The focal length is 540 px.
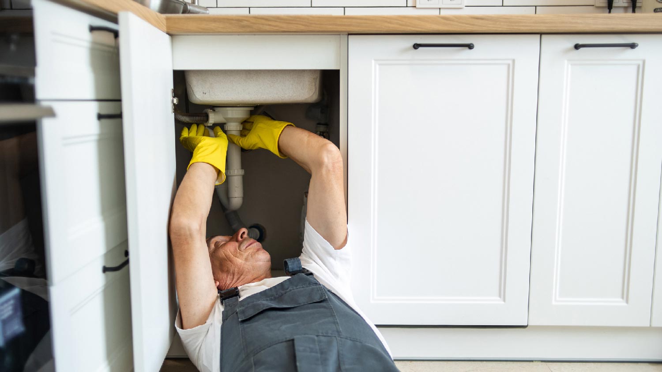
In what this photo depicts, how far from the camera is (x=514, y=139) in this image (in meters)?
1.43

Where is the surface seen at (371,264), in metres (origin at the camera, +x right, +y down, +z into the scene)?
(0.11, 0.22, 1.49)

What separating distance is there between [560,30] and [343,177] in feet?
2.22

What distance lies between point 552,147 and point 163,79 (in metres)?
1.02

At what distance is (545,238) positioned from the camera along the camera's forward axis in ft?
4.83

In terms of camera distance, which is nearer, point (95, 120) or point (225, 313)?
point (95, 120)

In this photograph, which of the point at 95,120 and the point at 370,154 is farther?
the point at 370,154

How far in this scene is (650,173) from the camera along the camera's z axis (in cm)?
145

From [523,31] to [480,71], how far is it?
14cm

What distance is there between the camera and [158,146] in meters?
1.22

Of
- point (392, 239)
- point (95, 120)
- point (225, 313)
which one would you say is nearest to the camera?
point (95, 120)

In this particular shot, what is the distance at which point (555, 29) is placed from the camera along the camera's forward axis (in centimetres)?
138

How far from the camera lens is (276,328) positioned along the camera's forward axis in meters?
1.13

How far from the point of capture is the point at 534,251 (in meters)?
1.48

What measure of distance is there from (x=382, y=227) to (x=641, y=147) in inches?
28.6

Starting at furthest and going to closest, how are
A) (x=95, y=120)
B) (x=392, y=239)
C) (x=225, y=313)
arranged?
(x=392, y=239), (x=225, y=313), (x=95, y=120)

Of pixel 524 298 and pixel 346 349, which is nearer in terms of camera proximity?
pixel 346 349

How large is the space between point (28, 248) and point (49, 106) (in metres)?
0.22

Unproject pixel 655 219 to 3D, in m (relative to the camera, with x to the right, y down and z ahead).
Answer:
(0.89, 0.09, 1.47)

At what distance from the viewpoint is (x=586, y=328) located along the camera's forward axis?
1540mm

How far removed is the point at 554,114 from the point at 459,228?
40cm

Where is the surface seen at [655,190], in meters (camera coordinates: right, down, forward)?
(0.88, 0.01, 1.46)

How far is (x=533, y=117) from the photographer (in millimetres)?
1429
